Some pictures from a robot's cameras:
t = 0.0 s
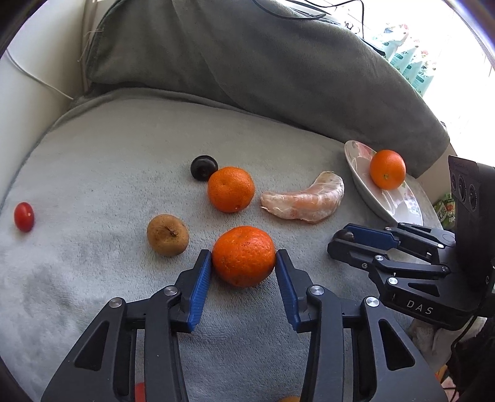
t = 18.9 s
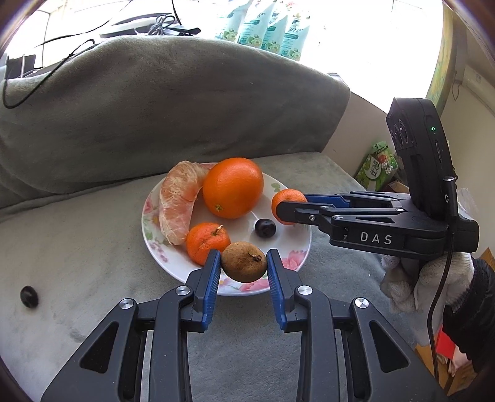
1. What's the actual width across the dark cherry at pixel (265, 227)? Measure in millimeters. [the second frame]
24
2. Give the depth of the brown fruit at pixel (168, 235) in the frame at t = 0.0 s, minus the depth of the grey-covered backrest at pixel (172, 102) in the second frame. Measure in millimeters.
-87
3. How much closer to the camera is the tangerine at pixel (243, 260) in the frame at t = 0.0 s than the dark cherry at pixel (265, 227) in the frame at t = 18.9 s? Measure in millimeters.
100
